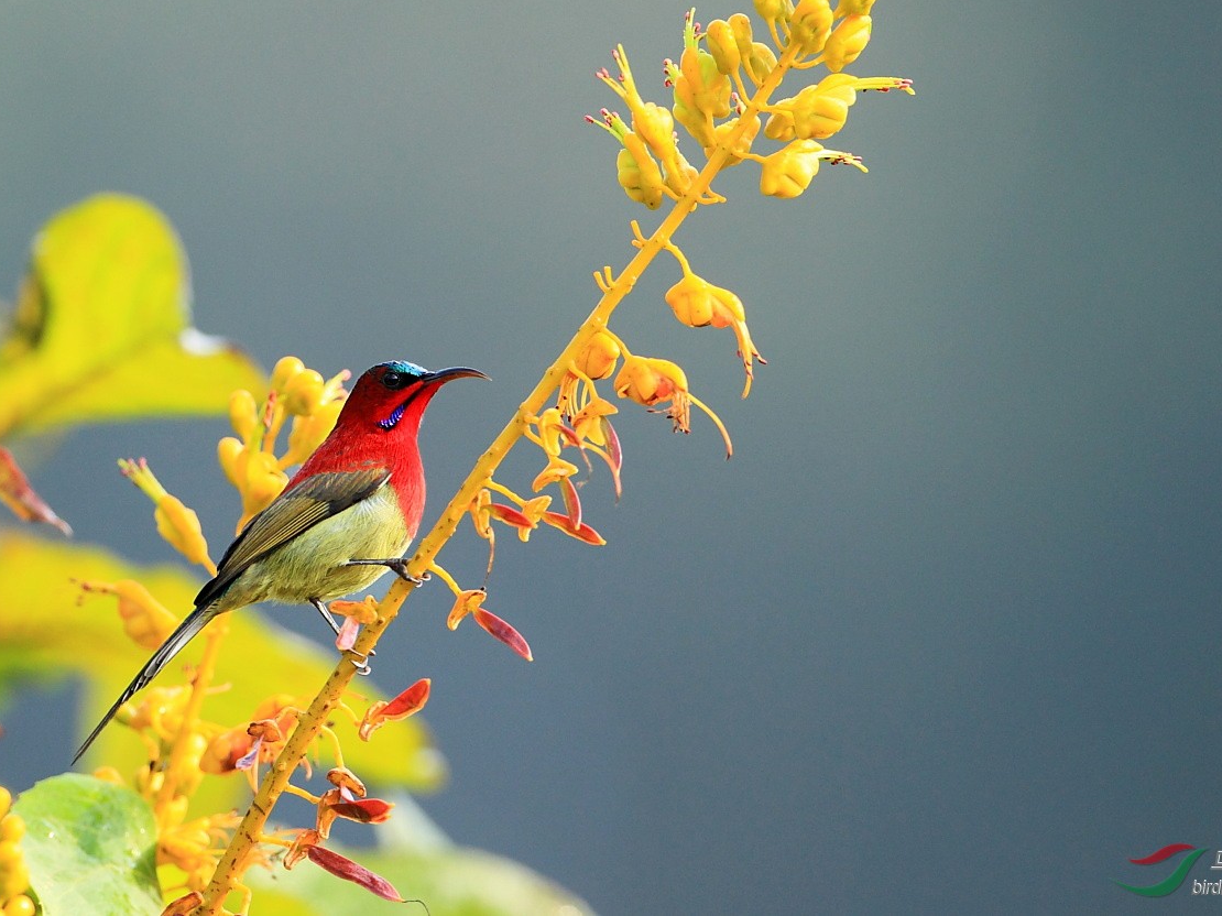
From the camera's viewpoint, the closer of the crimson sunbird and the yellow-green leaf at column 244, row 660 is the crimson sunbird.
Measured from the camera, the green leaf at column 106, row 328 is 50.0 cm away.
